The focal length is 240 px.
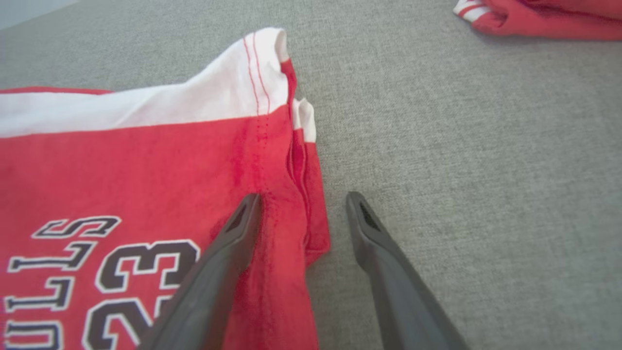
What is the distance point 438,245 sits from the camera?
0.307 feet

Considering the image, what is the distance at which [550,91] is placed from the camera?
0.362ft

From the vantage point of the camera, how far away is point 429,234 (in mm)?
95

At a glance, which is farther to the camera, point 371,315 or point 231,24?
point 231,24

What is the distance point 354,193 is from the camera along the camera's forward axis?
0.328 ft

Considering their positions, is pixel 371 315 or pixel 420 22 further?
pixel 420 22

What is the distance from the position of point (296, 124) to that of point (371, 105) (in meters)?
0.039

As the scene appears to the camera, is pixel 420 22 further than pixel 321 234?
Yes

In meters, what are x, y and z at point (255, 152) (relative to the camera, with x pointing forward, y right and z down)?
(0.114, -0.027, -0.019)

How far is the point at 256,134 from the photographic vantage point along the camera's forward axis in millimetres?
116

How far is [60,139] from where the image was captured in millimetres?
126

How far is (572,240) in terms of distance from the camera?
8.8cm

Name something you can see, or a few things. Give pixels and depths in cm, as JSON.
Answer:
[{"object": "shorts", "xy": [145, 160], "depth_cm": 12.0}]

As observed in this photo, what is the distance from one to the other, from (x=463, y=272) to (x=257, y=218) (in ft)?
0.271

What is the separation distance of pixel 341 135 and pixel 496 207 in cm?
7.2

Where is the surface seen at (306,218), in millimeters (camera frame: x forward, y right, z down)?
(100, -2, 11)

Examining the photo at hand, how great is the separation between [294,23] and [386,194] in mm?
126

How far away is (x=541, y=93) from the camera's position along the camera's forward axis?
111 millimetres
